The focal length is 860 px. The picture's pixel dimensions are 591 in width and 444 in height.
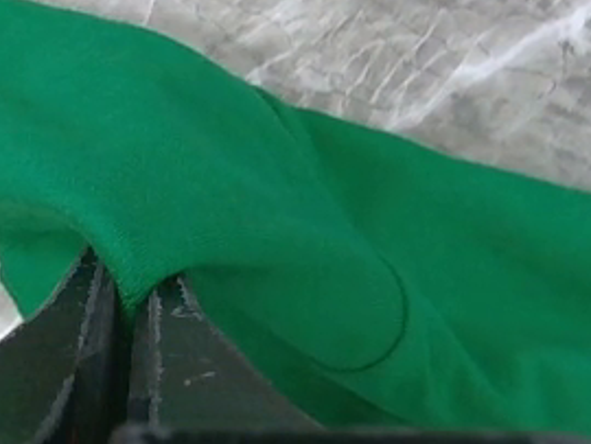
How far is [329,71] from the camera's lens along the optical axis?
0.251 metres

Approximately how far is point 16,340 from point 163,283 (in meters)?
0.029

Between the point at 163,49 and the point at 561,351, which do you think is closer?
the point at 163,49

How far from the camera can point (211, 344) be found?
97 mm

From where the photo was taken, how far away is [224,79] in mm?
227

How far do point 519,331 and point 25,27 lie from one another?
161 mm

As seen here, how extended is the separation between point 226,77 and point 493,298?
9.6cm

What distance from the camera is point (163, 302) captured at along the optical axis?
0.364ft

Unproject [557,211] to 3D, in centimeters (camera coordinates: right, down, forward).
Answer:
(7.1, -0.4, 25.0)

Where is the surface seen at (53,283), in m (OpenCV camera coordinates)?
(-0.068, 0.017, 0.236)

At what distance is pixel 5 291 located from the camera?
0.778 feet

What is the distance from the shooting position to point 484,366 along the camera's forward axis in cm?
24.6

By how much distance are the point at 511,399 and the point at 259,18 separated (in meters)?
0.126

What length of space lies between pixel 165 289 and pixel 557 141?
0.175 meters

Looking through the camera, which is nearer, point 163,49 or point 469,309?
point 163,49

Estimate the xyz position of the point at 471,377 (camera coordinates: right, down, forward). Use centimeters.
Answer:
(4.6, 4.1, 24.0)

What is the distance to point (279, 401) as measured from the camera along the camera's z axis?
0.084m

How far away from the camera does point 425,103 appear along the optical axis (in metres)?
0.255

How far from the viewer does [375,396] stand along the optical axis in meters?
0.235
